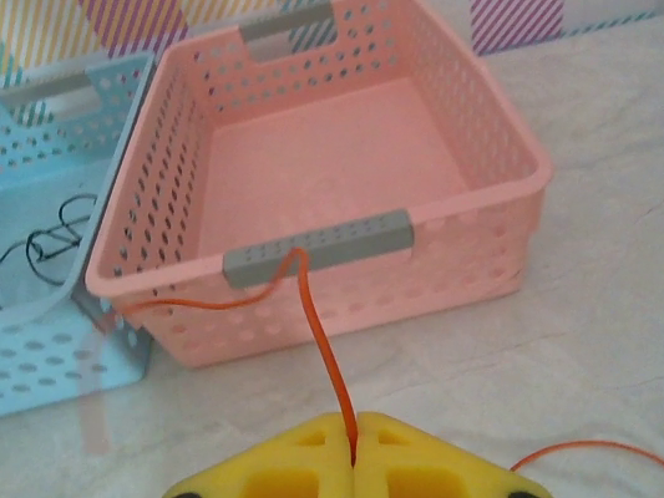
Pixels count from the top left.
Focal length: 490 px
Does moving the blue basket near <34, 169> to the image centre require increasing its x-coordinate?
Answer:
yes
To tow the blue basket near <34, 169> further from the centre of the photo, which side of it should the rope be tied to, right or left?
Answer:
left
